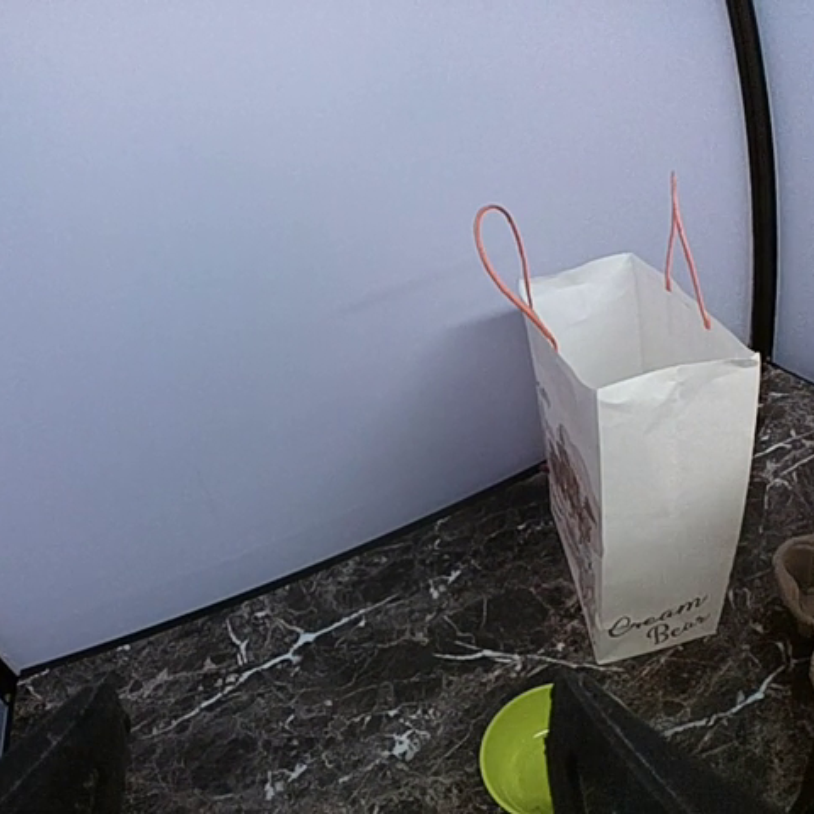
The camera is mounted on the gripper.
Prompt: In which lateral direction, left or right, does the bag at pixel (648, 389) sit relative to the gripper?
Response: right

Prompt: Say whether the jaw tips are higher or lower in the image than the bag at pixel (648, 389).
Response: lower

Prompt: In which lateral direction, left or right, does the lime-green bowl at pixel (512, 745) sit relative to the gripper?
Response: right

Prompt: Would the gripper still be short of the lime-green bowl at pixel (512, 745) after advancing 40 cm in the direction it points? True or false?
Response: false

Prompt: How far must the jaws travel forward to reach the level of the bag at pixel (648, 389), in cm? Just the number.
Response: 21.5

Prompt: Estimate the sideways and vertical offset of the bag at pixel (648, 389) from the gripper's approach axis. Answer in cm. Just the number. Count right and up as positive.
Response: 18.2, -2.3

